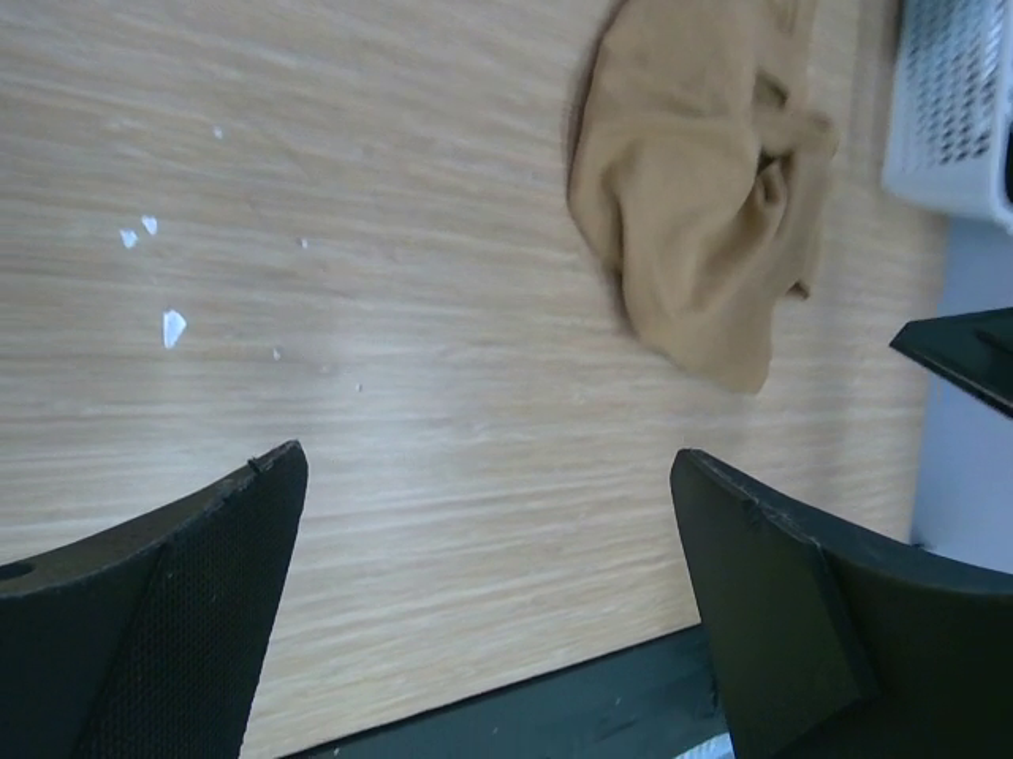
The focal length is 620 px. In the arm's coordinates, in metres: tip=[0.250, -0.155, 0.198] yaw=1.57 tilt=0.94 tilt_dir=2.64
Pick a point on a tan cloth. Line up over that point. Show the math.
Tan cloth: pixel (701, 162)
Where the gripper would land: (287, 392)
Error right in the picture ≈ 0.286 m
Error up in the picture ≈ 0.149 m
Picture right, in the arm's axes = (cos(yaw), sin(yaw)) = (cos(1.57), sin(1.57)) = (0.001, 1.000)
Picture up, in the arm's axes = (-sin(yaw), cos(yaw)) = (-1.000, 0.001)
Move = error right × picture right + error up × picture up = 0.286 × (0.001, 1.000) + 0.149 × (-1.000, 0.001) = (-0.149, 0.286) m
New position = tip + move = (0.250, -0.155) + (-0.149, 0.286) = (0.101, 0.131) m
Length of the move = √((-0.149)² + 0.286²) = 0.322 m
Lined up before the move (within 0.02 m)? 0.322 ≥ 0.02, so no
